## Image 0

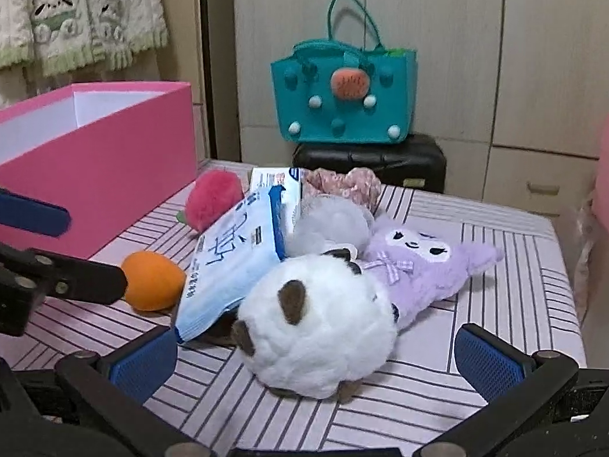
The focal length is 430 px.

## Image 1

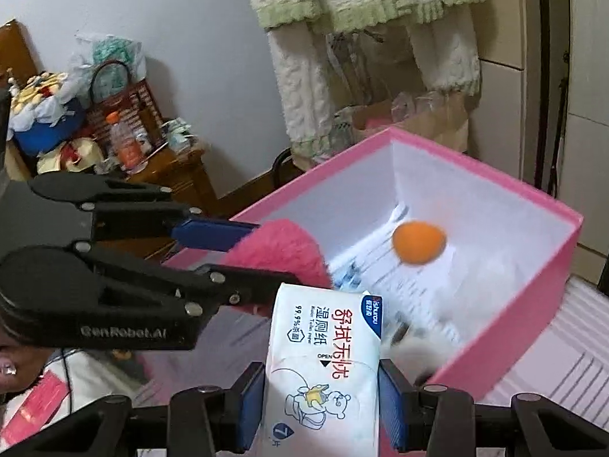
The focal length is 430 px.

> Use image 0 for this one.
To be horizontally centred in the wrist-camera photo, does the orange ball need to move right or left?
right
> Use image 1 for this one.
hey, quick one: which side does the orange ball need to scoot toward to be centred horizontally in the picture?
left
